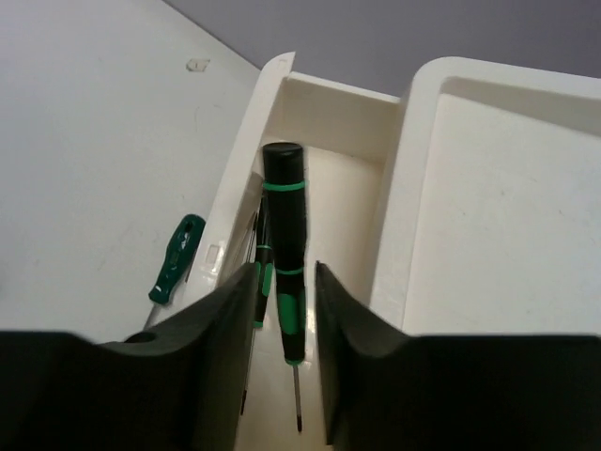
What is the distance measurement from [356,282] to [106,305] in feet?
0.900

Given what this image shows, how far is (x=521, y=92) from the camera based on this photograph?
0.653ft

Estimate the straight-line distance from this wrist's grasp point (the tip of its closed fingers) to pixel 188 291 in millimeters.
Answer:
54

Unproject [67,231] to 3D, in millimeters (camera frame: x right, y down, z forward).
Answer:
(-254, 1, 396)

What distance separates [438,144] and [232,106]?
1.106ft

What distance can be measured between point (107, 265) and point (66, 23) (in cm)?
34.3

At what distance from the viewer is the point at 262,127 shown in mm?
206

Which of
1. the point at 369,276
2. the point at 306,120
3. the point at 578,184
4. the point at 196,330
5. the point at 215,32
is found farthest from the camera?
the point at 215,32

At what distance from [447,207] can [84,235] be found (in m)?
0.374

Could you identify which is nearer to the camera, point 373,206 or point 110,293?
point 373,206

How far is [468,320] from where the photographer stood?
168 mm

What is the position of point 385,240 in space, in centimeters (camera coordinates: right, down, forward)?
(3.9, 0.4, 17.2)

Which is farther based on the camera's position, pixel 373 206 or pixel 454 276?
pixel 373 206

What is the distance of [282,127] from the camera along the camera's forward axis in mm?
254

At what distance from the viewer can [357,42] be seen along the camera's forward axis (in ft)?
1.203

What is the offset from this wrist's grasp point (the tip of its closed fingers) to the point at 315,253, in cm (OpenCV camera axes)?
(1.7, -0.1, 10.4)

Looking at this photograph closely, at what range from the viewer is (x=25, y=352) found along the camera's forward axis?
0.109ft

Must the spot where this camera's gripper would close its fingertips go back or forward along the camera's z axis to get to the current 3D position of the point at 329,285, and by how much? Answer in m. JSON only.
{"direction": "back", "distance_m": 0.031}

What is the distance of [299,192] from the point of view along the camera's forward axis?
0.129 meters

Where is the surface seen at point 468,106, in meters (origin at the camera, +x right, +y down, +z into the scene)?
(0.095, -0.070, 0.207)

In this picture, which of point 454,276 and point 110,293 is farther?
point 110,293

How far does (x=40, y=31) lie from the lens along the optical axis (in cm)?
47.4

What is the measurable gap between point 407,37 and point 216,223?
0.262 metres

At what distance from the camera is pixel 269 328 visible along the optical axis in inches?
9.22

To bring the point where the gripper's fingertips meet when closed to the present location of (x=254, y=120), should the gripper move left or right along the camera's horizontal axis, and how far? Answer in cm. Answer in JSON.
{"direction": "left", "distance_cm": 2.0}

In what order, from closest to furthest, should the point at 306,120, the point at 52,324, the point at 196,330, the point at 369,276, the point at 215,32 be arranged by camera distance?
the point at 196,330, the point at 369,276, the point at 306,120, the point at 52,324, the point at 215,32

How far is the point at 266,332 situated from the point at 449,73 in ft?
0.609
